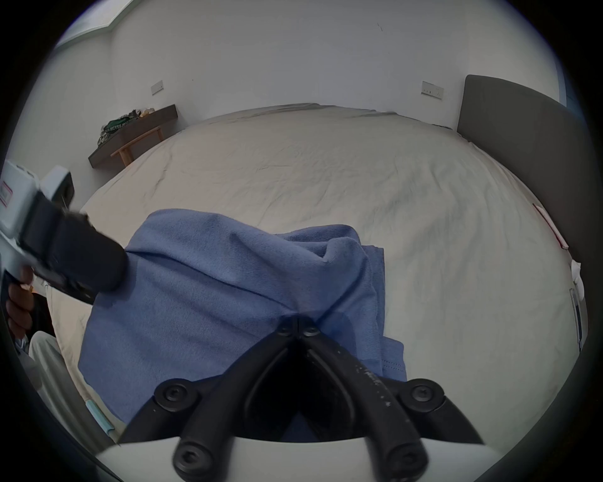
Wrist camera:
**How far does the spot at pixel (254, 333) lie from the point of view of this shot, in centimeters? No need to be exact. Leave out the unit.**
11

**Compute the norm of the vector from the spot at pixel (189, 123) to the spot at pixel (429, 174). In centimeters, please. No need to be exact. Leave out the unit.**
173

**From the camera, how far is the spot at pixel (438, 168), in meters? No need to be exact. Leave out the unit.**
0.30

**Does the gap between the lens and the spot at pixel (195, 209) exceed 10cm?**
yes

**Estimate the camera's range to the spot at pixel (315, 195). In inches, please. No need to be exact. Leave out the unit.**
9

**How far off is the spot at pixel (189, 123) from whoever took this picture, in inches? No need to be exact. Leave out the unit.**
44

